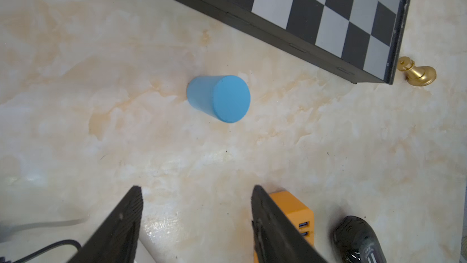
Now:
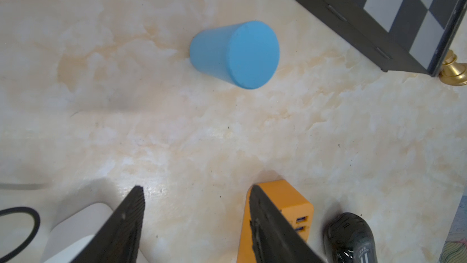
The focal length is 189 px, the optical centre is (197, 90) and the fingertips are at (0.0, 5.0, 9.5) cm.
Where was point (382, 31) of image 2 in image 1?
[336, 57]
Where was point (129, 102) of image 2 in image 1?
[144, 142]
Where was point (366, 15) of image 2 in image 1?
[319, 48]
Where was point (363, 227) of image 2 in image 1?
[365, 227]
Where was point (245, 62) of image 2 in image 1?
[226, 105]
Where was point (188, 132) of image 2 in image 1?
[193, 159]
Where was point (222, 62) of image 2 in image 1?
[209, 105]
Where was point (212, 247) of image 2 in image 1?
[226, 262]
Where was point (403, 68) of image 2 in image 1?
[366, 80]
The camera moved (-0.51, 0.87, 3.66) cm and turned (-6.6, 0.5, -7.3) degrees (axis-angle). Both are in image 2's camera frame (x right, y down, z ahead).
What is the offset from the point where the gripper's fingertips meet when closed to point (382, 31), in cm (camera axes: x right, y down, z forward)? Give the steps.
In image 1: (336, 57)
Lens distortion: small
Without the rotation = (336, 57) rotated by (6.6, -0.5, 7.3) degrees = (341, 53)
Shift in x = 341 - 382 = -41 px
Pixels from centre = 341 - 197 = 144 px
Depth = (focal length × move right - pixels from centre × move ahead) / shift = (189 × (-0.51) - 144 × 3.66) / (-41) = (-96.39 - 527.04) / (-41) = -623.43 / (-41) = 15.2 cm
Right of the camera ≈ 14.9 cm
Down from the camera ≈ -4.4 cm
Offset = (right, down, depth) - fingertips = (14.9, -4.4, 15.2) - (0.0, 5.0, 9.5) = (14.9, -9.4, 5.7) cm
Would closing now pinch that exact spot? no
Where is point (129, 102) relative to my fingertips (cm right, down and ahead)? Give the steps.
In image 1: (144, 142)
Lens distortion: small, but non-square pixels can throw off triangulation
Depth ≈ 12.9 cm
Right of the camera = (x - centre x) × depth / focal length = (129 - 197) × 12.9 / 189 = -4.6 cm
Down from the camera = (y - centre y) × depth / focal length = (102 - 90) × 12.9 / 189 = 0.8 cm
Offset = (right, down, depth) - fingertips = (-4.6, 0.8, 12.9) - (0.0, 5.0, 9.5) = (-4.6, -4.2, 3.4) cm
Would closing now pinch that exact spot? no
